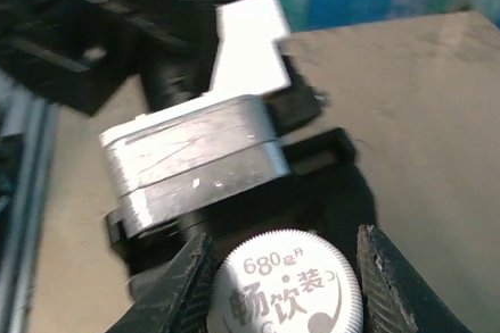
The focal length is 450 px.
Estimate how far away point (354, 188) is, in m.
0.167
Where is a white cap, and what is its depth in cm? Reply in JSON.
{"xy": [270, 325], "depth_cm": 5.9}
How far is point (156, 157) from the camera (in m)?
0.108
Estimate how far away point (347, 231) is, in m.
0.160
